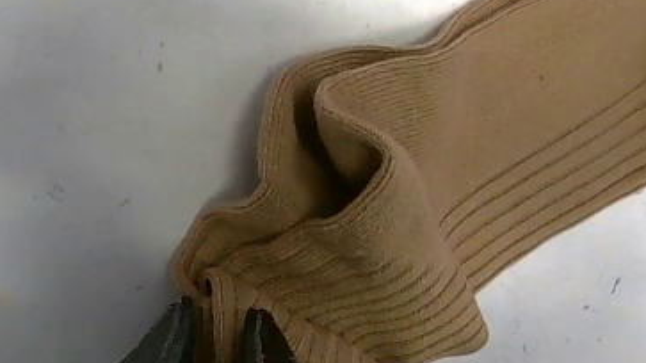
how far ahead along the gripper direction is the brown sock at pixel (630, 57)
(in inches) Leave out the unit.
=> 3.3
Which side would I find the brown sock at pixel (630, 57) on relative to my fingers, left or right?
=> right
